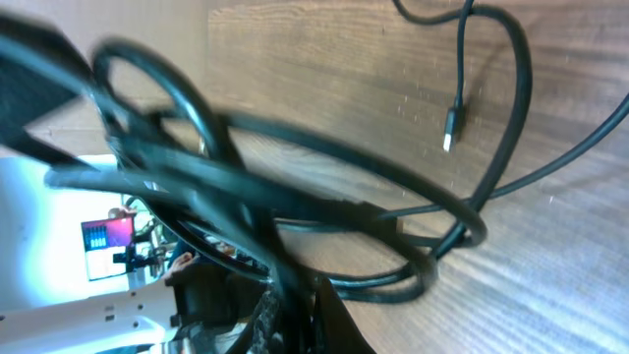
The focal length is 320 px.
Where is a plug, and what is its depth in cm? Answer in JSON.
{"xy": [455, 118], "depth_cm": 22.3}
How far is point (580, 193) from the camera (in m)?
0.17
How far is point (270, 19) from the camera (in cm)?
48.2
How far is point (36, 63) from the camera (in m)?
0.07
